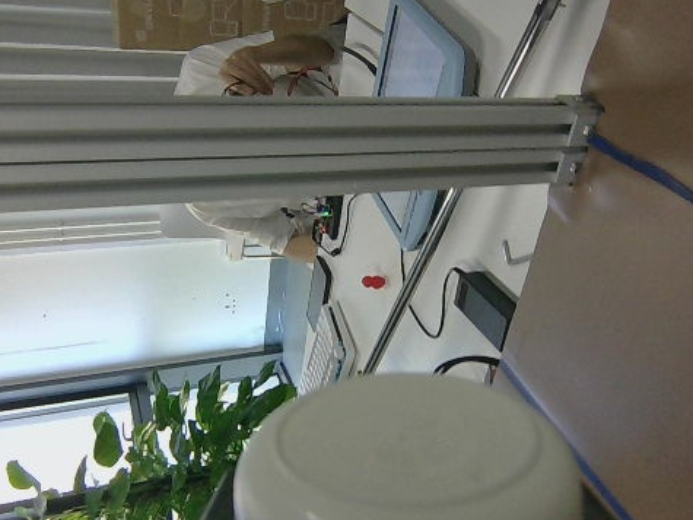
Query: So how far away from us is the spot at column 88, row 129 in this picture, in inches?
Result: 15.2 inches
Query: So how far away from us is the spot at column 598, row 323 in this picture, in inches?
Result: 21.3 inches
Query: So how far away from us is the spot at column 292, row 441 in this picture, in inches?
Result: 4.6 inches
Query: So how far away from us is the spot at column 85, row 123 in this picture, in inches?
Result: 15.1 inches
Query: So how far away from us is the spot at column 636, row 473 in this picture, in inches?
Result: 20.4 inches
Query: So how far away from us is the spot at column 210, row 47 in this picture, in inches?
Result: 61.0 inches
